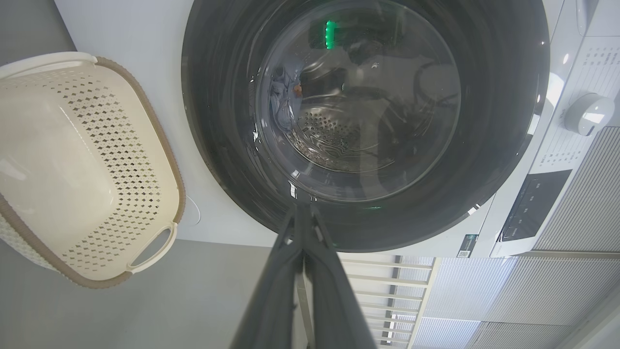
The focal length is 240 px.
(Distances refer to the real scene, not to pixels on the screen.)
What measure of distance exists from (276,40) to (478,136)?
11.55 inches

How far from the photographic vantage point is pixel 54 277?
1.118 ft

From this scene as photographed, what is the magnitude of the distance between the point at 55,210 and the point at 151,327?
1.108ft

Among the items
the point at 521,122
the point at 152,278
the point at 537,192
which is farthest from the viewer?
the point at 152,278

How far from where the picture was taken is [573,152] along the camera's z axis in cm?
32.4

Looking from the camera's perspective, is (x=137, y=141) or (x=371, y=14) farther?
(x=137, y=141)

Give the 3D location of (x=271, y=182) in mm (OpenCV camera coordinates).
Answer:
(-65, 22, 398)

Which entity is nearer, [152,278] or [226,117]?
[226,117]

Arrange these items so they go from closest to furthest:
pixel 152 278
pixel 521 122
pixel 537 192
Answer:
1. pixel 521 122
2. pixel 537 192
3. pixel 152 278

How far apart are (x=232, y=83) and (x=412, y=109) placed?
0.832 feet

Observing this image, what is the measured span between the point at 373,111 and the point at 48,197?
1.688 ft

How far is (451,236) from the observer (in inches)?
16.92

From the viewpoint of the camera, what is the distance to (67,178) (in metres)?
0.368

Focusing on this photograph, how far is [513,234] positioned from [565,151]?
0.171 m

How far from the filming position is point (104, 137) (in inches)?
15.55

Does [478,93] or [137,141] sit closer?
[478,93]

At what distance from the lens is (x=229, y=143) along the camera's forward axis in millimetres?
357

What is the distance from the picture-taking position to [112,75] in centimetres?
31.8

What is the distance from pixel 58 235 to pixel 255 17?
44.0cm

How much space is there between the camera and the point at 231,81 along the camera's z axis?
31.8 centimetres

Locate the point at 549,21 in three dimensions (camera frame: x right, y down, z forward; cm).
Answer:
(26.9, -16.8, 24.5)

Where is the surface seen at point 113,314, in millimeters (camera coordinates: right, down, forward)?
(-373, 275, 430)

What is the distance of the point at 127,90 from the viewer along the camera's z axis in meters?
0.344
